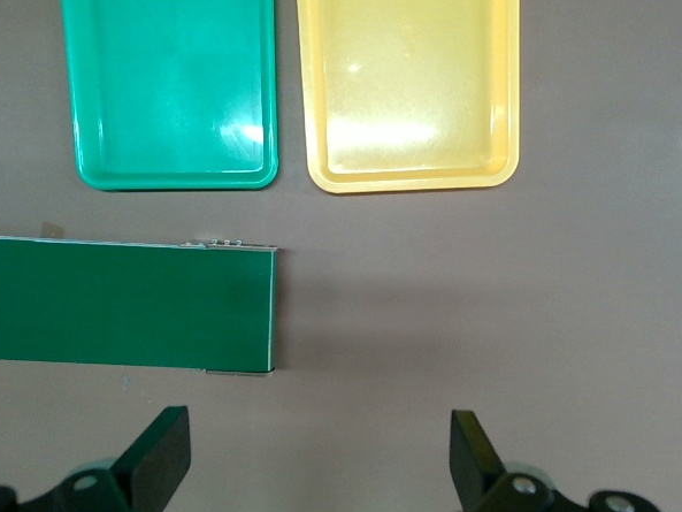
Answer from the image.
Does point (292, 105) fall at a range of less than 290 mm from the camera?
No.
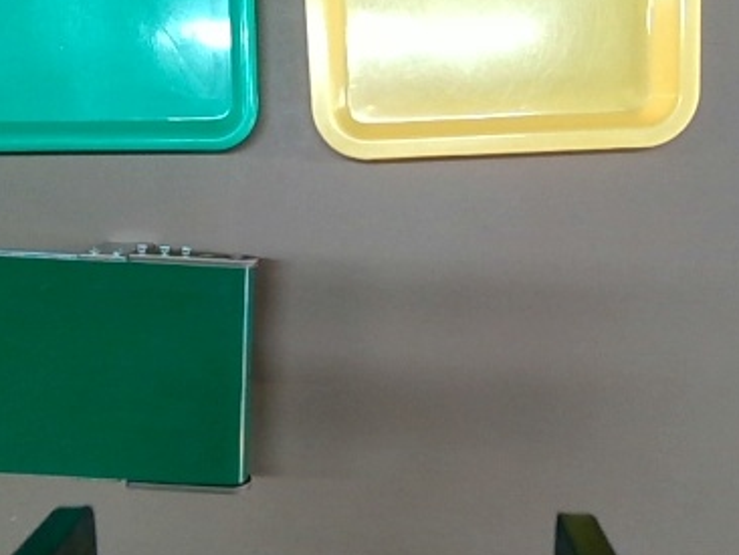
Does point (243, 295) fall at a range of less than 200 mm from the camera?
No.
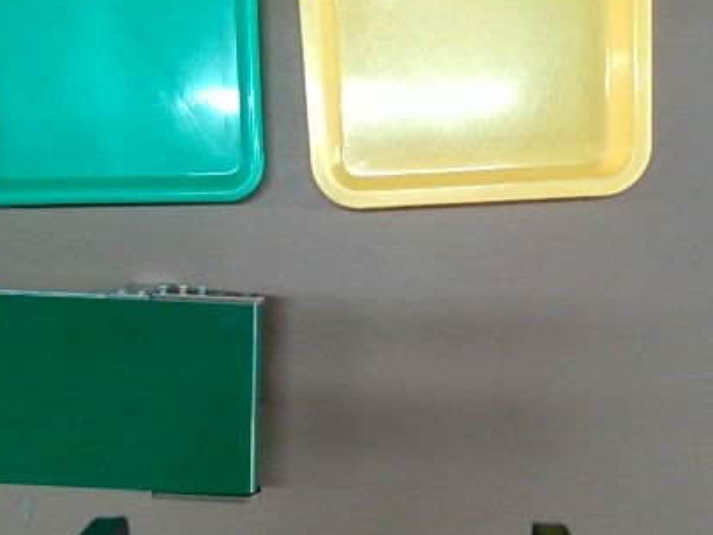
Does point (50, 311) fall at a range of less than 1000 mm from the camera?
Yes.
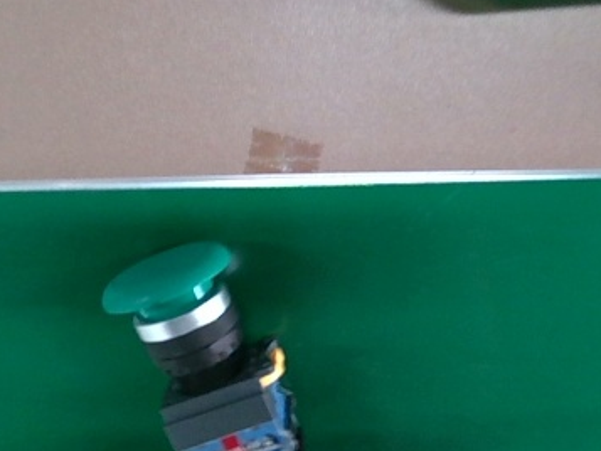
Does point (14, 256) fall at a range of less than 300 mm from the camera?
Yes.
